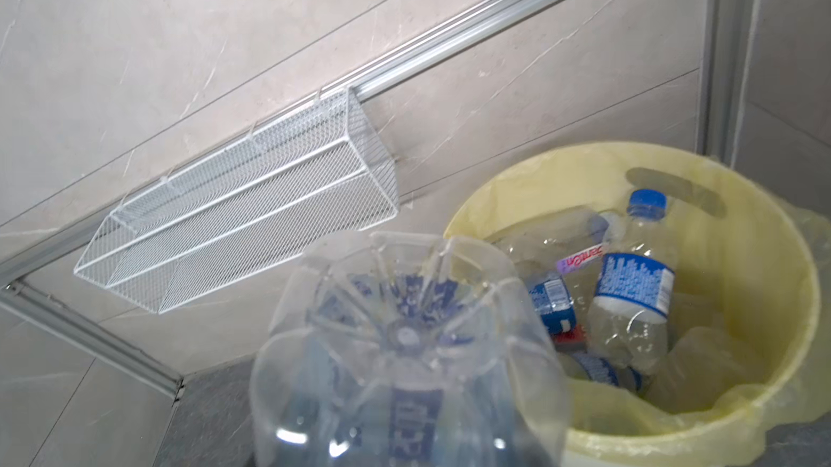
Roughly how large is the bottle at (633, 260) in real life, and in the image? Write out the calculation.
Physical size ≈ 16.1 cm
Edges: (623, 366), (640, 189)
Apparent size = √((640 − 623)² + (366 − 189)²) = 178 px
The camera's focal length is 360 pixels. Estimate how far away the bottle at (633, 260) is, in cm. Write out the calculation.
Depth = focal length × physical size ÷ apparent size = 360 × 16.1 ÷ 178 = 32.6 cm
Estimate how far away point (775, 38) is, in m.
0.396
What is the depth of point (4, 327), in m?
0.667
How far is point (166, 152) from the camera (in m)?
0.524
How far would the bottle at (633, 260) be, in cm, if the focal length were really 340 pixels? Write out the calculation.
Depth = focal length × physical size ÷ apparent size = 340 × 16.1 ÷ 178 = 30.8 cm
